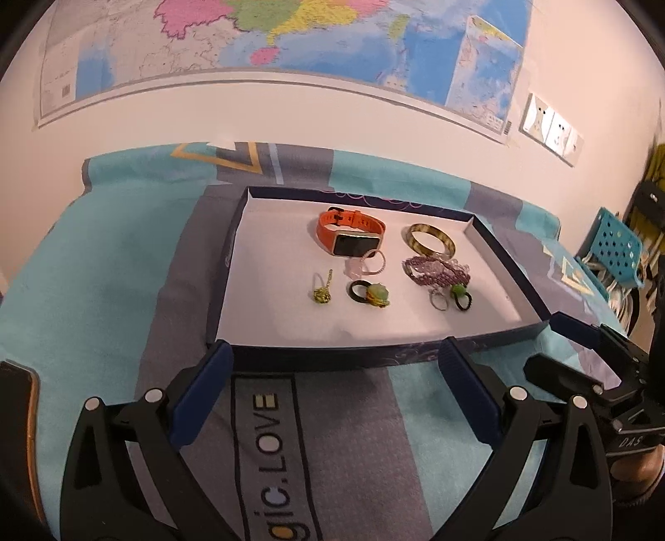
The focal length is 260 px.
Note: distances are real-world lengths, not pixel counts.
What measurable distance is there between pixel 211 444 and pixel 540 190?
2.294 feet

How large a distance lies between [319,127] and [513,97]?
0.36 metres

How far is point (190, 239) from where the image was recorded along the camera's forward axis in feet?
0.70

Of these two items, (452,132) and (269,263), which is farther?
(452,132)

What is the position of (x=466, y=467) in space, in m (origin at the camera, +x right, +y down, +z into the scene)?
(0.085, 0.128, 0.111)

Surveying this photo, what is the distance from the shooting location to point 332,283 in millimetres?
209

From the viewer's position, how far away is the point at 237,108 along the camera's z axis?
0.29 meters

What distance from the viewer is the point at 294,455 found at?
4.32 inches

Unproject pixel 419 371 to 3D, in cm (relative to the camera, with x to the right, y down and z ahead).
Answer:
(6.0, 7.3, 16.4)

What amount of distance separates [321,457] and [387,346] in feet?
0.25

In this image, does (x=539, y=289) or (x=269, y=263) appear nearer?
(x=269, y=263)

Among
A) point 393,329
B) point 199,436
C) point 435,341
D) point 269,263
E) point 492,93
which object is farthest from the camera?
point 492,93

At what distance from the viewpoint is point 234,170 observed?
1.087 feet

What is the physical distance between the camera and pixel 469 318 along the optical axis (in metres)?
0.21

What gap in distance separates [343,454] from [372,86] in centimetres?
40.4

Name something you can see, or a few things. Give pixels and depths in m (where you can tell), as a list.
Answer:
- green-brown bangle (430, 241)
- blue perforated basket (615, 254)
- green-stone ring (372, 294)
- shallow navy-rimmed tray (233, 233): 0.198 m
- purple bead bracelet (437, 271)
- orange smartwatch (349, 233): 0.224 m

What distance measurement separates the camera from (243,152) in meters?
0.32

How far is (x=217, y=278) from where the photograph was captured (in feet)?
0.50
